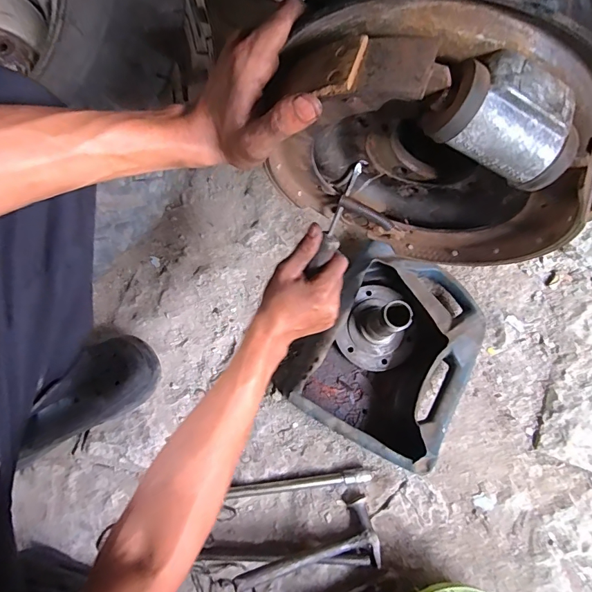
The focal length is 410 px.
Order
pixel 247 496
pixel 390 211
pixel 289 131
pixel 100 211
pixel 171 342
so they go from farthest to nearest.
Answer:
pixel 171 342 → pixel 247 496 → pixel 100 211 → pixel 390 211 → pixel 289 131

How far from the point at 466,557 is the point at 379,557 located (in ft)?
0.464

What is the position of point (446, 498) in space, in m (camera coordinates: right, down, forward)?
(0.231, 0.310, 0.622)

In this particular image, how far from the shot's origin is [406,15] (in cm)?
23.6

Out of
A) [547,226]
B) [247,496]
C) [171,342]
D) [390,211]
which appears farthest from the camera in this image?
[171,342]

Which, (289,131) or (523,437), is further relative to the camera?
(523,437)

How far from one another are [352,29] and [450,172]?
0.172 meters

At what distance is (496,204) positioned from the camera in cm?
35.9

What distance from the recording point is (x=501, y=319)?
697 millimetres

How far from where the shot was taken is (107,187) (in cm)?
51.8

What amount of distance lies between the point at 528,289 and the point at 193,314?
57.2 centimetres

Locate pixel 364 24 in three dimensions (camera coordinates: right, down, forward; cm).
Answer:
(4.1, -16.2, 25.0)

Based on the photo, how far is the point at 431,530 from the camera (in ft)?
1.979

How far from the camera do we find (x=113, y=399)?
0.561 m

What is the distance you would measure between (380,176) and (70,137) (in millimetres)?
258

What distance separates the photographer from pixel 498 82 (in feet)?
0.731

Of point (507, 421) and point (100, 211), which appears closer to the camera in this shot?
point (100, 211)

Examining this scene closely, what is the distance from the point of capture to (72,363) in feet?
1.732

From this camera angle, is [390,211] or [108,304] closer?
[390,211]

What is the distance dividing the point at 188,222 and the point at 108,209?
0.202m

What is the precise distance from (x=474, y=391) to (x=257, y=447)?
363mm

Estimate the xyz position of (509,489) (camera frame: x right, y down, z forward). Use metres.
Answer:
(0.330, 0.300, 0.627)

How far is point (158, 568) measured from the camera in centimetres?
31.8
